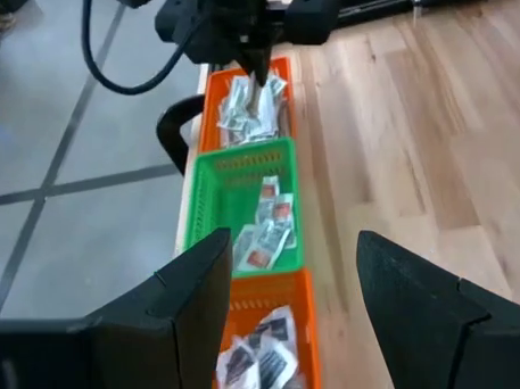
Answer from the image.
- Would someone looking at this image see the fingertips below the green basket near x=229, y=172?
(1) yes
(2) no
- (1)
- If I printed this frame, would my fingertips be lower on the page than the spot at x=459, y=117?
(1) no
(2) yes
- (2)
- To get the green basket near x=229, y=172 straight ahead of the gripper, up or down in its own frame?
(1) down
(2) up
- (1)
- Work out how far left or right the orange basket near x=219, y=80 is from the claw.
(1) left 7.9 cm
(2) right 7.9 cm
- (1)
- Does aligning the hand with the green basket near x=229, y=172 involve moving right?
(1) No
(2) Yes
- (1)
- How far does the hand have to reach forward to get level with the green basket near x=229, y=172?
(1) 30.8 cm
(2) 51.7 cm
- (1)
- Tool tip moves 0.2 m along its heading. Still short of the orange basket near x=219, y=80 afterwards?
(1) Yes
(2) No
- (1)
